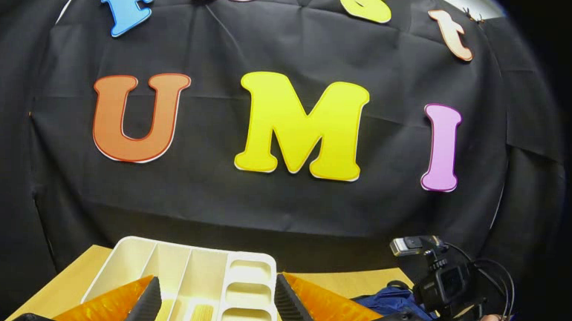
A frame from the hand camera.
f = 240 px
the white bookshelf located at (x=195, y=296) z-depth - 0.426 m.
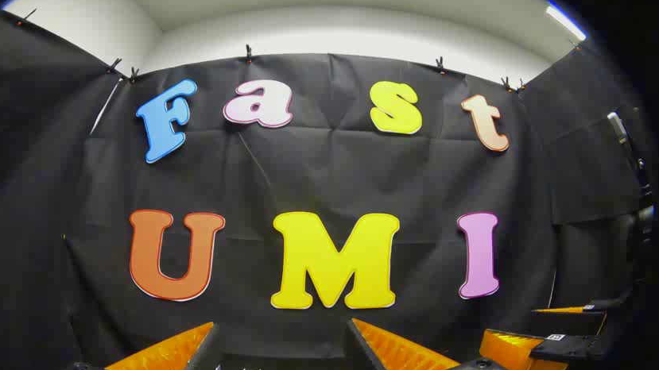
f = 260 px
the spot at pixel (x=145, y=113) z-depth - 0.669 m.
